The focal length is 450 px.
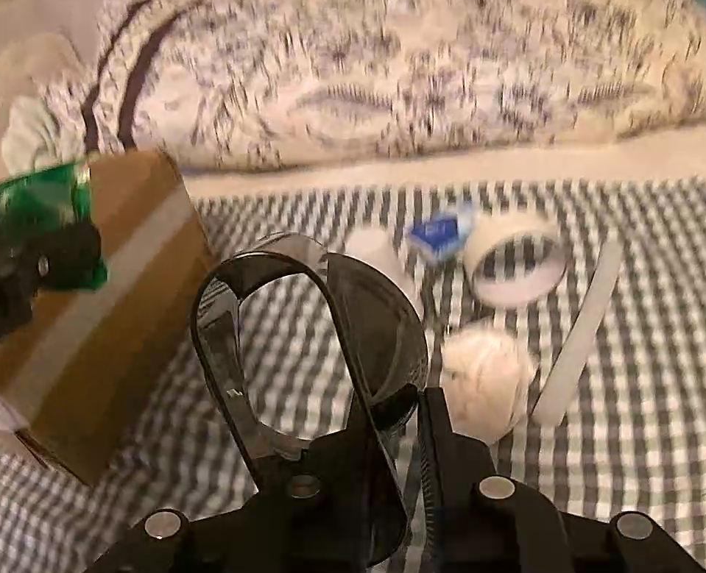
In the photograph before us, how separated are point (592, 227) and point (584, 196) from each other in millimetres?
55

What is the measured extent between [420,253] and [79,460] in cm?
34.9

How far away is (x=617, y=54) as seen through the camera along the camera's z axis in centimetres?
47.7

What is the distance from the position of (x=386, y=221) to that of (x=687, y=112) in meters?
0.462

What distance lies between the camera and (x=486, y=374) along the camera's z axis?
0.273 metres

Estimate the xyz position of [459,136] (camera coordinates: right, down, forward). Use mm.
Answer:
(131, -188, 536)

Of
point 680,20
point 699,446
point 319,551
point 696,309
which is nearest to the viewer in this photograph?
point 319,551

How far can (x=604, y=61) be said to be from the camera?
1.569 ft

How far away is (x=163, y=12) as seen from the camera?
0.620 metres

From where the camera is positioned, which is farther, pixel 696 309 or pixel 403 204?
pixel 403 204

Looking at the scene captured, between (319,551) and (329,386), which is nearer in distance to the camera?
(319,551)

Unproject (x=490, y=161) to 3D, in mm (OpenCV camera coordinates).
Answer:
(168, -156, 530)

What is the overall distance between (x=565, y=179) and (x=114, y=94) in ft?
2.169

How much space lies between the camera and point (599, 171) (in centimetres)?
46.9

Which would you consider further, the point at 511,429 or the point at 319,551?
the point at 511,429

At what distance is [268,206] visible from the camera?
0.554 metres

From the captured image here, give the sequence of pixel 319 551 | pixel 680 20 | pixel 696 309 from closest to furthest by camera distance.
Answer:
pixel 319 551 → pixel 696 309 → pixel 680 20

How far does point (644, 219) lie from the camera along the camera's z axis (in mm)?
383

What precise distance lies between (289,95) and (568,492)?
1.762ft

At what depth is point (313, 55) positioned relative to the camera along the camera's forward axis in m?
0.549

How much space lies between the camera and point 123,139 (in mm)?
624

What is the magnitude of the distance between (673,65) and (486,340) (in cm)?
51.4

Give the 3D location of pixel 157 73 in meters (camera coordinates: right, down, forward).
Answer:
(-0.301, -0.316, 0.587)
